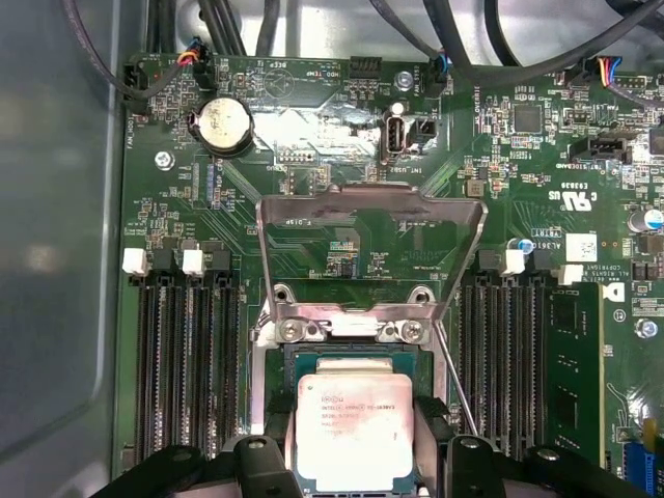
How far is the socket @ 289,365 from me, looking through this camera? Reply in plain English.
I'd say 15.7 centimetres.
Would you say the cpu @ 356,432 lies more than 9 centimetres from where the camera is?
Yes
Distance from the socket @ 289,365 to the cpu @ 356,432? Reply in plain English.
About 3.4 centimetres.
distance camera pixel 540,379
Reply in plain English.
Close to 16.1 centimetres.
